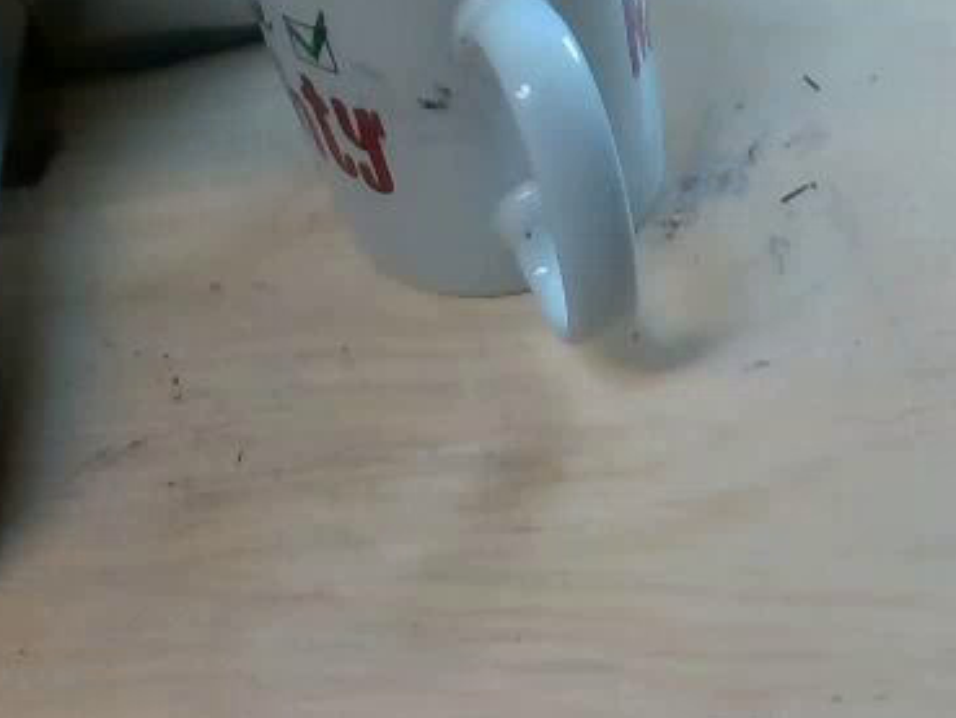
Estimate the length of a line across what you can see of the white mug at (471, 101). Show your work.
Real span: about 8.4 cm
Edges: (288, 101), (661, 101)
Span in pixels = 661 - 288 = 373 px
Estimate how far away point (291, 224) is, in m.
0.391
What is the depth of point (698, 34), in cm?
41.2
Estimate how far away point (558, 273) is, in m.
0.337
